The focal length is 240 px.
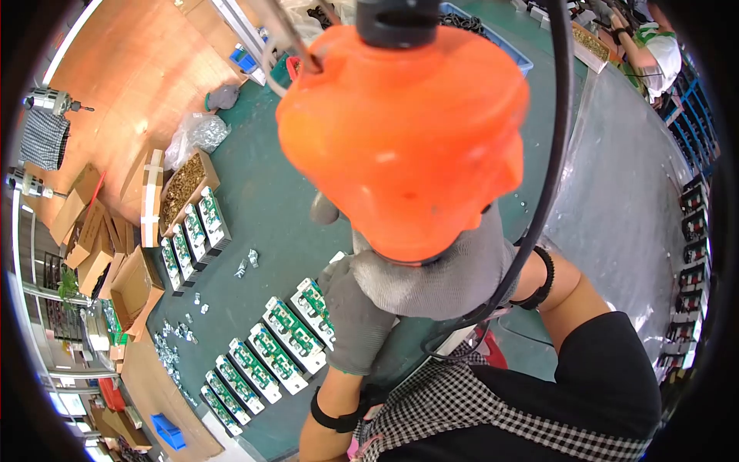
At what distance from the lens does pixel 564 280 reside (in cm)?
17.7

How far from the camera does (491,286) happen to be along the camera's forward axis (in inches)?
4.25

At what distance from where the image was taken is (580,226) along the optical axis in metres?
0.291

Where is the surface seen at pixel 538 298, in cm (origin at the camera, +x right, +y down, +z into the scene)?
(16.5, 7.4, 17.4)

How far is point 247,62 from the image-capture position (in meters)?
0.443

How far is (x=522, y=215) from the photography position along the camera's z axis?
0.320 m

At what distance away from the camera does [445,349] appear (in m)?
0.345

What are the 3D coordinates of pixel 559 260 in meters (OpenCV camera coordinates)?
(0.196, 0.039, 0.178)

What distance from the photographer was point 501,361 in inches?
24.45

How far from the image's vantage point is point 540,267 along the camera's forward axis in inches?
6.44

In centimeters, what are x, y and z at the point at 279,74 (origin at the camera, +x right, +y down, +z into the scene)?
(-21.6, -36.9, 48.7)

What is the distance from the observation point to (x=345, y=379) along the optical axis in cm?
22.0

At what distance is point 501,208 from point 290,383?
435mm
